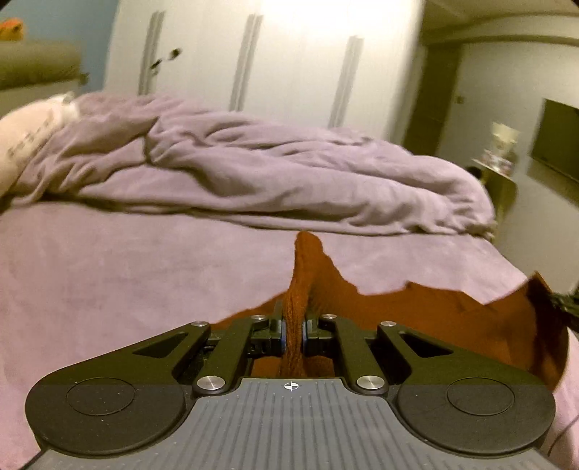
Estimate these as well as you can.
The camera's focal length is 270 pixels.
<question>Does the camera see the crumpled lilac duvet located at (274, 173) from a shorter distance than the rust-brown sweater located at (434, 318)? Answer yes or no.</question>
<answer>No</answer>
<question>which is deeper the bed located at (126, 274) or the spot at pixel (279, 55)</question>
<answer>spot at pixel (279, 55)</answer>
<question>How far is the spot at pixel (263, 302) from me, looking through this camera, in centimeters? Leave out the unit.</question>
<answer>36.9</answer>
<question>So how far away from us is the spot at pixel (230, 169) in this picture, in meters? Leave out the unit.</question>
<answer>0.554</answer>
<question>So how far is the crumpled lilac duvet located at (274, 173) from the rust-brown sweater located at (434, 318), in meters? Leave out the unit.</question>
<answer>0.430</answer>
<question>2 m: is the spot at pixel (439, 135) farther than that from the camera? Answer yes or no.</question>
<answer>Yes</answer>
